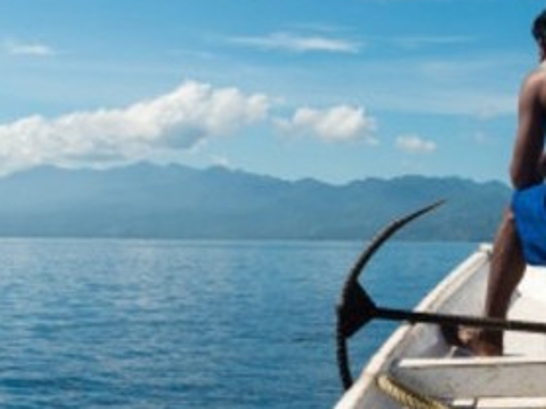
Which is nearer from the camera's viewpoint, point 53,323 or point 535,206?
point 535,206

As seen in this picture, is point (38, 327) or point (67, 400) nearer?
point (67, 400)

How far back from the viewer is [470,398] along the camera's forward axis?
4437mm

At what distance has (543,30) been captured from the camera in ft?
17.8

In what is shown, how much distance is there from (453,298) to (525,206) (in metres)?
3.35

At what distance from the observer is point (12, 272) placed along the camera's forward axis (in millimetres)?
75019

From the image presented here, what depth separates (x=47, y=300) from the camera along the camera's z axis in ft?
147

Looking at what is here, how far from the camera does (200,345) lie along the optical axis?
26804mm

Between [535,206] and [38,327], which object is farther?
[38,327]

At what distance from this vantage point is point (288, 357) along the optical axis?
24.2 meters

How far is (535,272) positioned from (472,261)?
1.06m

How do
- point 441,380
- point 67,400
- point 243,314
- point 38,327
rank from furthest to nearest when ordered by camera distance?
point 243,314
point 38,327
point 67,400
point 441,380

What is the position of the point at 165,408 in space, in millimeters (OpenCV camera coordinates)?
(-1845, 3570, 17099)

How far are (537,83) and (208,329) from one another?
88.6 feet

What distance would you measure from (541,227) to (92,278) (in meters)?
63.8

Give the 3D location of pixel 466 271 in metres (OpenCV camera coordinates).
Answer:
(2.00, 0.68, 9.49)

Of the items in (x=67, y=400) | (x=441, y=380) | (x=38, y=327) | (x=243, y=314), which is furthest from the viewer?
(x=243, y=314)

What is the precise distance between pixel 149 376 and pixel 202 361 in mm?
2842

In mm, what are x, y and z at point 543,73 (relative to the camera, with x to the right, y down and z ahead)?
(1480, -715, 4928)

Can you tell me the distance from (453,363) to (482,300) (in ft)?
15.9

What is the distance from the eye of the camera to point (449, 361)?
4445mm

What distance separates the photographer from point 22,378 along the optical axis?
798 inches

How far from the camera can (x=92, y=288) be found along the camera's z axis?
5512cm
